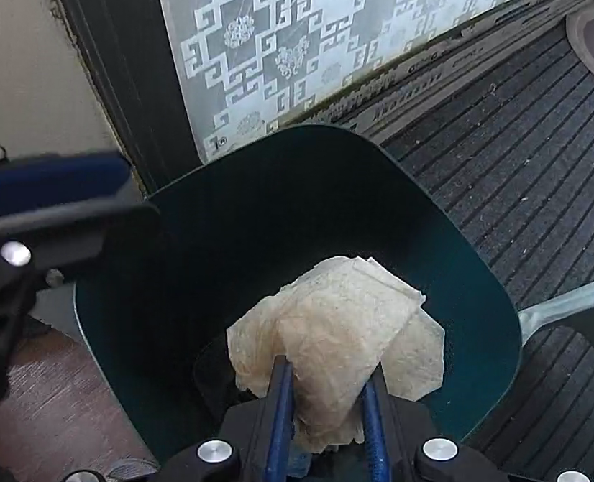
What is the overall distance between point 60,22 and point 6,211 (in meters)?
0.109

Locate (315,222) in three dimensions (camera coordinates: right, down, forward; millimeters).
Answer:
(16, -16, 384)

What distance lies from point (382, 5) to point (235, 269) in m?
0.310

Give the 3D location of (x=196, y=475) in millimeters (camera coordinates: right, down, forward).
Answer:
(-19, 42, 71)

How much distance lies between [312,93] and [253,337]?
380 millimetres

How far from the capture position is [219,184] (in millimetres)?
292

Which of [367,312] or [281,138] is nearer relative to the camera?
[367,312]

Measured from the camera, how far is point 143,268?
11.83 inches

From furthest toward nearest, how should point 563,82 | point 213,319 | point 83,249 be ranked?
point 563,82
point 213,319
point 83,249

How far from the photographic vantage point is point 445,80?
0.631 metres

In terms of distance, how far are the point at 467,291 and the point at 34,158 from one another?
0.843ft

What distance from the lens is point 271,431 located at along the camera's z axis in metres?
0.086

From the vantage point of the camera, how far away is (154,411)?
0.840ft

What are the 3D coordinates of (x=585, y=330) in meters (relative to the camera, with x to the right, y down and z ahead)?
(0.308, 0.095, 0.392)

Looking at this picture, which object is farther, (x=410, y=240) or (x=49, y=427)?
(x=49, y=427)

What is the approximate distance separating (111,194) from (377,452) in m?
0.119

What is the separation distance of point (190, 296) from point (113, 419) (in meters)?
0.369

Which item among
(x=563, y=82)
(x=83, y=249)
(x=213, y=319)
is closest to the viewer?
(x=83, y=249)

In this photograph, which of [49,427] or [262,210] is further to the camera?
[49,427]

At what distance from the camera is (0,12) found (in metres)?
0.141

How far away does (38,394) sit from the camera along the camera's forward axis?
2.019ft

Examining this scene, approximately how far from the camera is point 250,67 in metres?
0.360

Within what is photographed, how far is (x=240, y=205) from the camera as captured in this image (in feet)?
1.063
